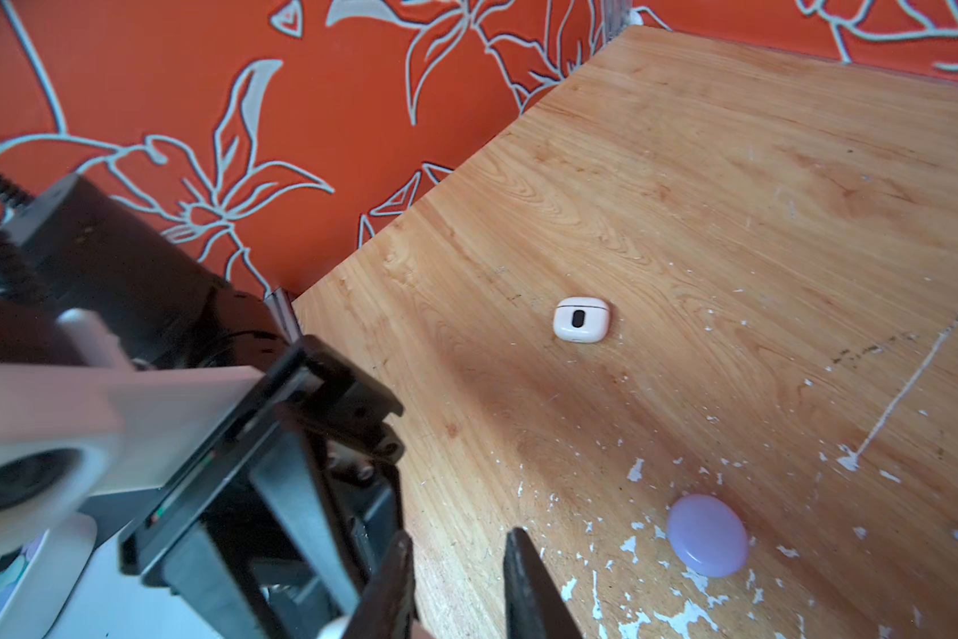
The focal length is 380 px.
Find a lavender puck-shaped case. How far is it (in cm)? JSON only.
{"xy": [706, 536], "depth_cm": 26.6}
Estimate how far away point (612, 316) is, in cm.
39.7
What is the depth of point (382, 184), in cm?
64.1
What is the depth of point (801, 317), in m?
0.330
